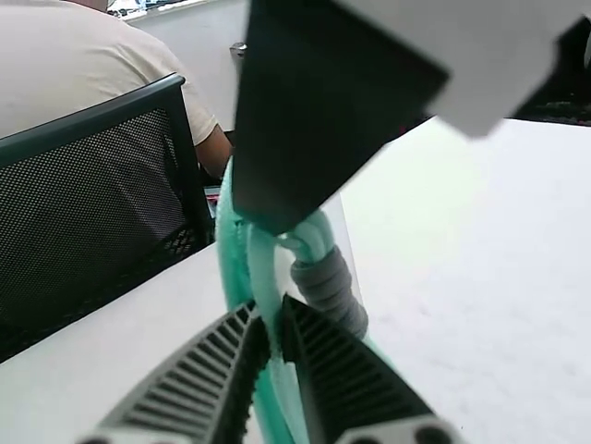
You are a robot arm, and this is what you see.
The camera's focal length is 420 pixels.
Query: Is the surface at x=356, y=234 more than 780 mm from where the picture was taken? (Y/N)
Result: N
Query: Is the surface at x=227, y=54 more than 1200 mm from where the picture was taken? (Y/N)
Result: Y
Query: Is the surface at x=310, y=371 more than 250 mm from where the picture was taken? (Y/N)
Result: N
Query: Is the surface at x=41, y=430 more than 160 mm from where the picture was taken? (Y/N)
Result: Y
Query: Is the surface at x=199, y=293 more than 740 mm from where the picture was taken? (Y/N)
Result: N
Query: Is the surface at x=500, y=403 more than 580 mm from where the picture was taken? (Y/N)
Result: N
